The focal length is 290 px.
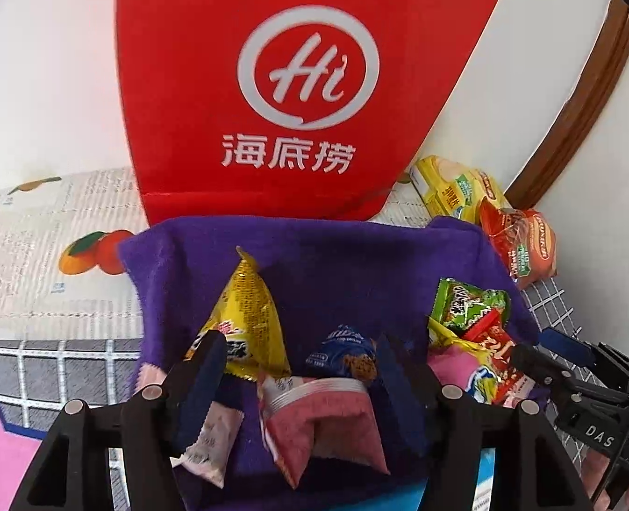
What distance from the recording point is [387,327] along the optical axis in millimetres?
233

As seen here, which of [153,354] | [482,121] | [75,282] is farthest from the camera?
[482,121]

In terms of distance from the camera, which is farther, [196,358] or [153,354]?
[153,354]

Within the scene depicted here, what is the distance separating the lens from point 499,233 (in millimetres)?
297

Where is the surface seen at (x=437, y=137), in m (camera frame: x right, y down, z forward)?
(0.184, -0.176, 0.375)

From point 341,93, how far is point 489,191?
30.5 centimetres

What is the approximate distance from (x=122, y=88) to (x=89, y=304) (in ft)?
0.526

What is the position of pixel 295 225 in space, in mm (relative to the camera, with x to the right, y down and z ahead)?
(-15, -24, 228)

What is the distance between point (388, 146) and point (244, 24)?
138 millimetres

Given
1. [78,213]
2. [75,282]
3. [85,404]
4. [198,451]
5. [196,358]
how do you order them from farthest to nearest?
[78,213]
[75,282]
[198,451]
[196,358]
[85,404]

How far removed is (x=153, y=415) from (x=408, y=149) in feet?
0.770

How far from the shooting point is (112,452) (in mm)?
118

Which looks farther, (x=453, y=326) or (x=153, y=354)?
(x=453, y=326)

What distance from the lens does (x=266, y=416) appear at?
0.434 feet

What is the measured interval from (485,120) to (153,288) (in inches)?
19.27

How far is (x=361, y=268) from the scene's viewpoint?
0.254 metres

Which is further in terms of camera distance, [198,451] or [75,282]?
[75,282]

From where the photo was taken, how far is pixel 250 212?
22.8cm

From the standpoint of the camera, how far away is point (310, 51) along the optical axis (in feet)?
0.425

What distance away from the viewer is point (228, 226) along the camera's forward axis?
20.9cm

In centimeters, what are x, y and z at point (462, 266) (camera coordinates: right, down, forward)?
(16.0, 1.2, 28.2)

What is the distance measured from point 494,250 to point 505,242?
0.095ft

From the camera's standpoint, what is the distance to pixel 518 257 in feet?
0.962
